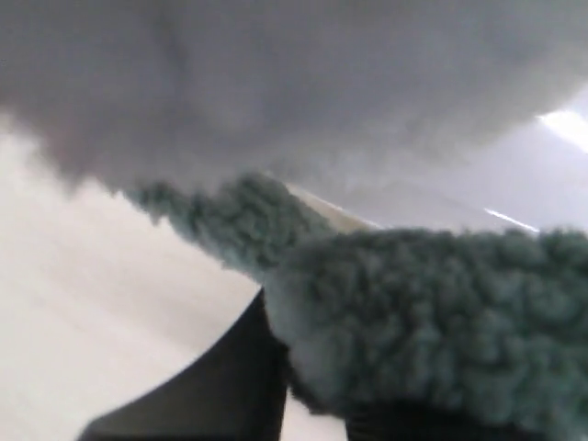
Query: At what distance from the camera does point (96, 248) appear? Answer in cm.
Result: 20.1 cm
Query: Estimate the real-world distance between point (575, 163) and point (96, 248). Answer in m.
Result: 0.188 m
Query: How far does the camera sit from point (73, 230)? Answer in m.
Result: 0.203 m
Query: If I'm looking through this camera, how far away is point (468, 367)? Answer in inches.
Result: 2.5 in
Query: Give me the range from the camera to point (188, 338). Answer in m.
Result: 0.194 m
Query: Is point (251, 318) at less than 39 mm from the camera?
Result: no
